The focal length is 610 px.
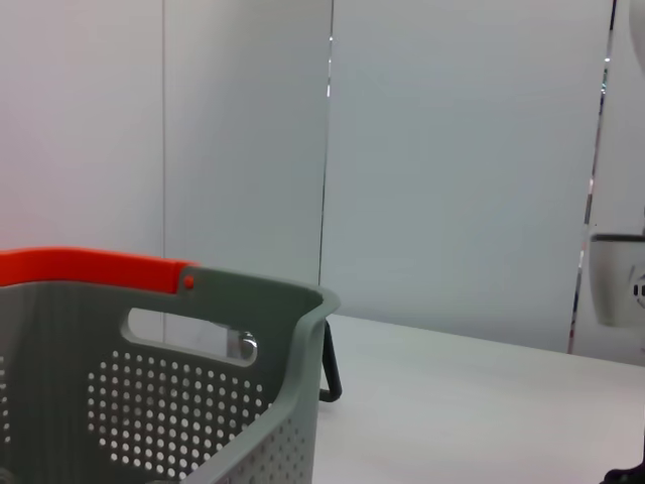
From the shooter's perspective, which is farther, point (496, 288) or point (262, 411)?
point (496, 288)

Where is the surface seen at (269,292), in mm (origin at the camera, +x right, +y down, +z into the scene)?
(-29, 30, 395)

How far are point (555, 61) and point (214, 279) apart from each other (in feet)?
2.144

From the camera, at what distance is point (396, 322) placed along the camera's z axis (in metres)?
0.965

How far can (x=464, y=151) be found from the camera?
2.959 ft

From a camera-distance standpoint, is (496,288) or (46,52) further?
(496,288)

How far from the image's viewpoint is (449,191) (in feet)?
3.002

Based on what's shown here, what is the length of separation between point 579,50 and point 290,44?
0.392m

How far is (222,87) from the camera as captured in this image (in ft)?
2.301

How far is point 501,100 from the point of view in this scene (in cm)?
87.8

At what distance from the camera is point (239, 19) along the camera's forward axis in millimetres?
720

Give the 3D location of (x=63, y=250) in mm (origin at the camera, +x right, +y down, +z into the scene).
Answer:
(-183, 3, 452)

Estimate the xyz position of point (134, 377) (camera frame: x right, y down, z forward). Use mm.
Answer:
(-131, 95, 448)

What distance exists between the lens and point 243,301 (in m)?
0.406

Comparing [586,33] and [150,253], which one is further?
[586,33]

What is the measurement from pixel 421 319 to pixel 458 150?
26.2 centimetres

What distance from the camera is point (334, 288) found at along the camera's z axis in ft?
3.245

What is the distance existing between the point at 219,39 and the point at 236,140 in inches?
4.57

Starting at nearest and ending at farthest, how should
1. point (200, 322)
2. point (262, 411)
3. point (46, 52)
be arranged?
point (262, 411)
point (46, 52)
point (200, 322)

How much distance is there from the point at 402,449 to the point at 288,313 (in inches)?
9.72

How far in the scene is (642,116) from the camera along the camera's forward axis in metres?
0.831

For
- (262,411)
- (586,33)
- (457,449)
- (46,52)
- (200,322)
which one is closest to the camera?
(262,411)

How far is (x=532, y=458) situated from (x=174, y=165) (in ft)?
1.459
